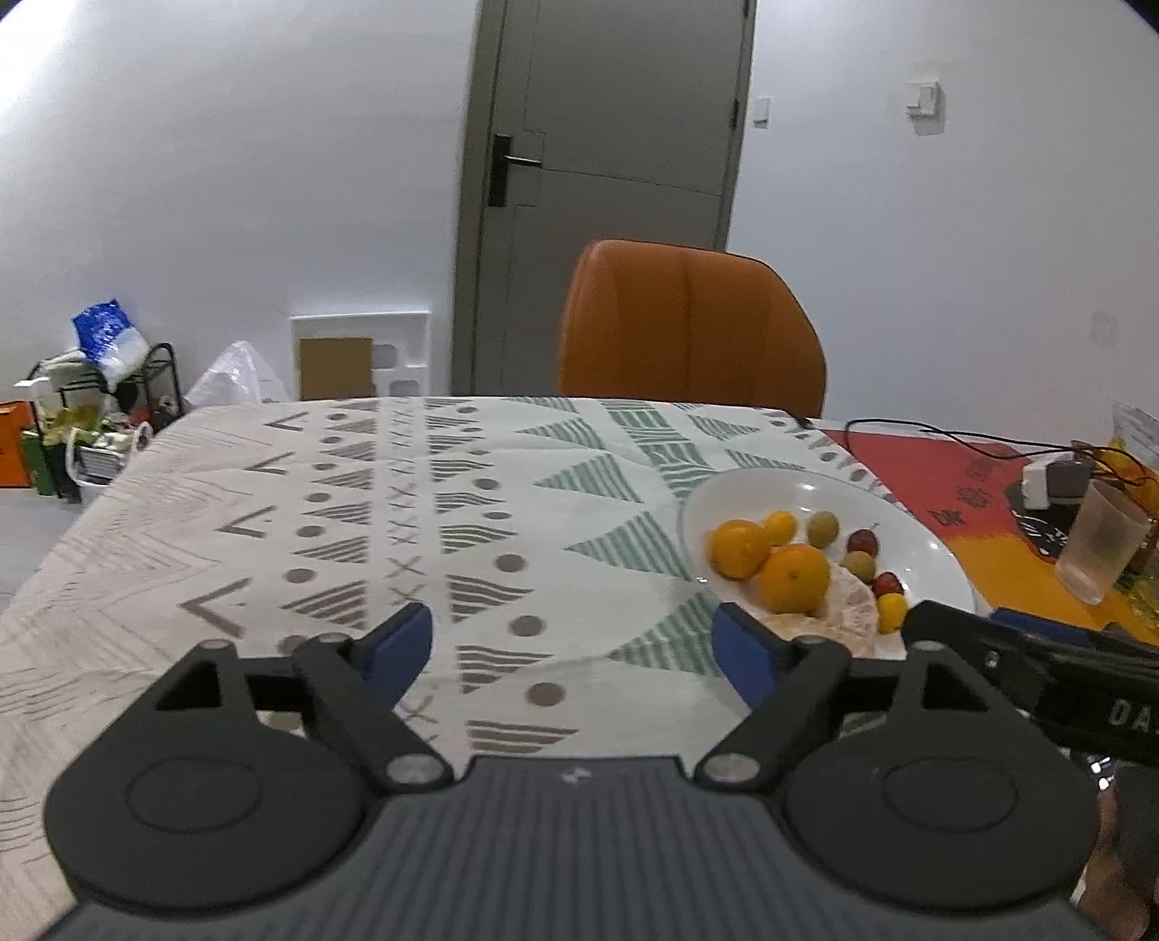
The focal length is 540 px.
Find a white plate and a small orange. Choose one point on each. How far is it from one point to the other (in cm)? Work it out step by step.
White plate: at (915, 554), depth ≈ 32.7 cm
Small orange: at (738, 543), depth ≈ 30.8 cm
Difference across the image ≈ 14.7 cm
Depth difference = 32.7 - 30.8 = 1.9 cm
Distance = √(difference across the image² + depth difference²) = √(14.7² + 1.9²) = 14.8 cm
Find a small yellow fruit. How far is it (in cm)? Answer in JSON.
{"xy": [891, 606], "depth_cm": 27.9}
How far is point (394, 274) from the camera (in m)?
1.51
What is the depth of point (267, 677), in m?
0.08
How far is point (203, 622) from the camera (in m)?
0.23
